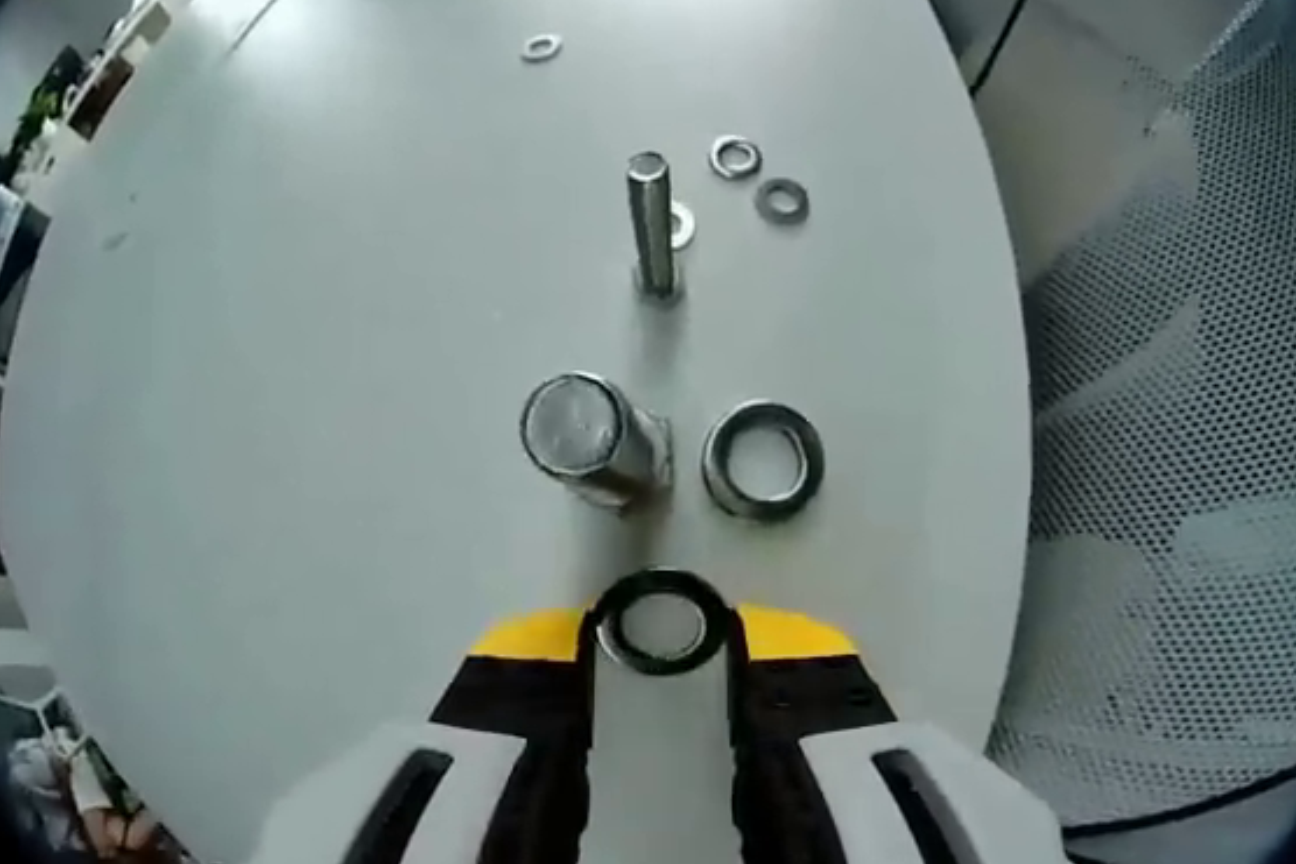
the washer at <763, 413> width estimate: 3.6 cm
